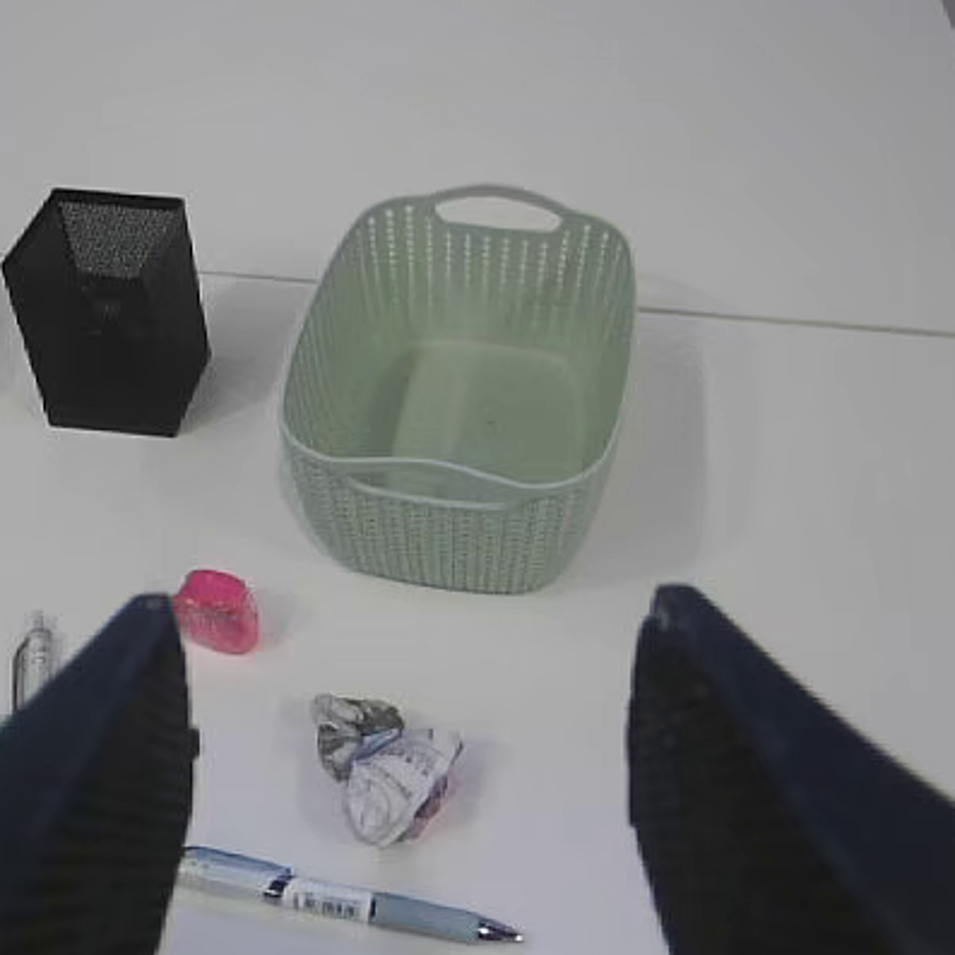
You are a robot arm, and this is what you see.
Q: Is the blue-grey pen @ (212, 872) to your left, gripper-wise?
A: yes
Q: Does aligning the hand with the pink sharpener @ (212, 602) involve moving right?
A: no
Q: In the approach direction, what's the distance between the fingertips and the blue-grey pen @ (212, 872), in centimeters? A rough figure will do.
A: 23 centimeters
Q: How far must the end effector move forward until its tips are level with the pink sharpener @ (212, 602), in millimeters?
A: 327 millimeters
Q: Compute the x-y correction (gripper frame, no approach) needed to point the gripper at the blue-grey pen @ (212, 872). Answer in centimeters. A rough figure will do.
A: left: 7 centimeters / down: 28 centimeters
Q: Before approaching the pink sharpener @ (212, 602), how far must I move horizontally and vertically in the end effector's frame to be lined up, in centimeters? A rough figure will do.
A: left: 8 centimeters / down: 23 centimeters
